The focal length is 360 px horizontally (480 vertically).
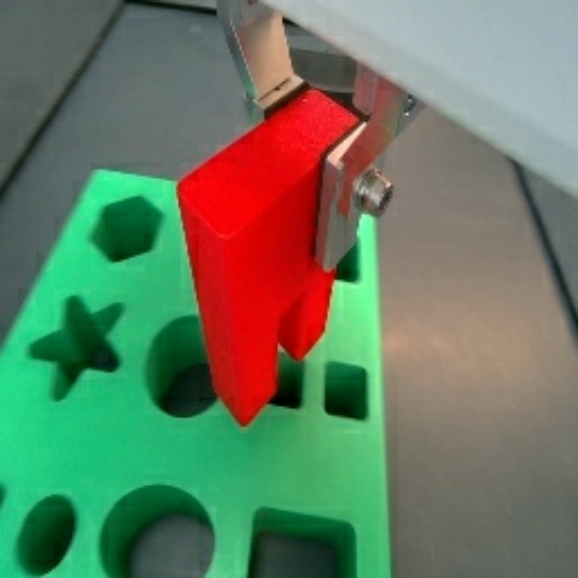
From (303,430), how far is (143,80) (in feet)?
1.327

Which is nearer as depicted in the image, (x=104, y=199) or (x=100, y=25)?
(x=104, y=199)

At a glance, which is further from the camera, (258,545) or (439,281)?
(439,281)

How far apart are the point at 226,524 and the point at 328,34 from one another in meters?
0.167

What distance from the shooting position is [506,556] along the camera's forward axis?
0.221 m

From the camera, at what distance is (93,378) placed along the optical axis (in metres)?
0.206

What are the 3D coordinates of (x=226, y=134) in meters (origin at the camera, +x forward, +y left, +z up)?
(0.406, 0.064, 0.136)

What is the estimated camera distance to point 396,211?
36.2 cm

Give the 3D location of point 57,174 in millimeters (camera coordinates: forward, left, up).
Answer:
(355, 228, 89)

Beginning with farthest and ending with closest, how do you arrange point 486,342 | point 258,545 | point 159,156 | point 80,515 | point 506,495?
point 159,156, point 486,342, point 506,495, point 258,545, point 80,515

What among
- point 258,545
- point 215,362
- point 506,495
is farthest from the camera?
point 506,495

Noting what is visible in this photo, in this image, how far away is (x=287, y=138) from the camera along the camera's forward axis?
0.394ft

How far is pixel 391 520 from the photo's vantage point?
0.745 ft

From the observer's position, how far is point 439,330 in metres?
0.298

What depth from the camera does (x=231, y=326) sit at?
12.4cm

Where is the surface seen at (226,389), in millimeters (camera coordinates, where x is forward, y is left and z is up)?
(155, 24, -32)

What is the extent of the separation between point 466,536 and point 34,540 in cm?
24.9

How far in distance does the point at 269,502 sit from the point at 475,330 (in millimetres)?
216

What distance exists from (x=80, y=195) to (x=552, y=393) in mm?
436

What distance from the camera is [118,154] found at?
376mm

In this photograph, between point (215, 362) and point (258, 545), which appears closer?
point (215, 362)

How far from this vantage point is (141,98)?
42.7 cm

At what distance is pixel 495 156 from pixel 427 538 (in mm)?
347
